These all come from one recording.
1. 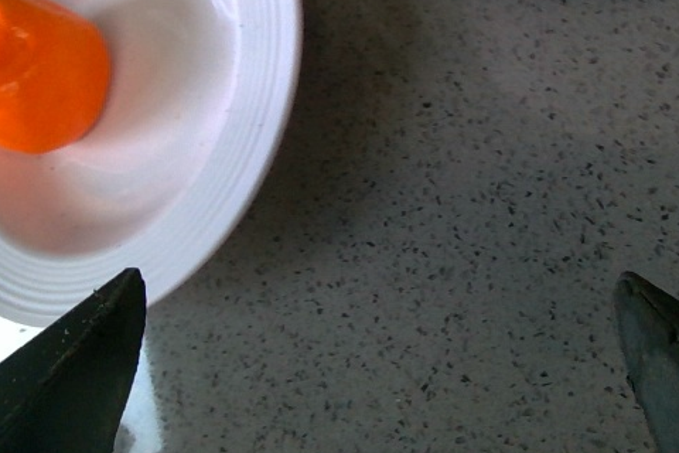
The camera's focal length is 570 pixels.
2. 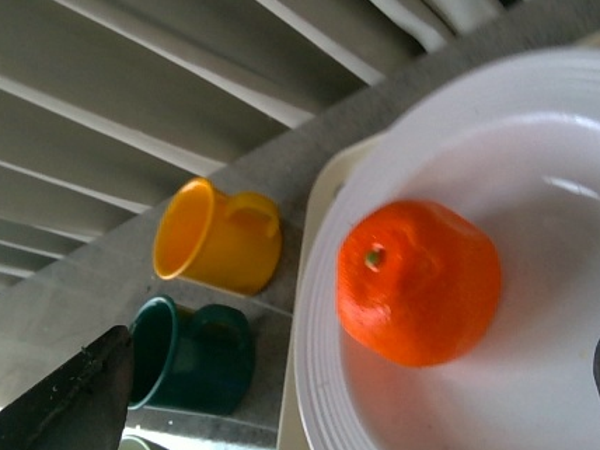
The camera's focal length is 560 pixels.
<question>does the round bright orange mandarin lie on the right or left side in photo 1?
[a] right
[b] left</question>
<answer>b</answer>
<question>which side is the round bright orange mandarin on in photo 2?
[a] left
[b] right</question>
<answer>b</answer>
